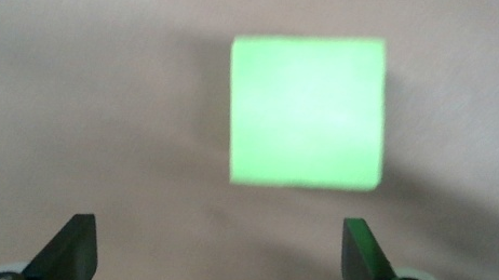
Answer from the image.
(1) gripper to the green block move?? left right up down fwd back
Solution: 3.4 centimetres right / 5.6 centimetres up / 0.7 centimetres forward
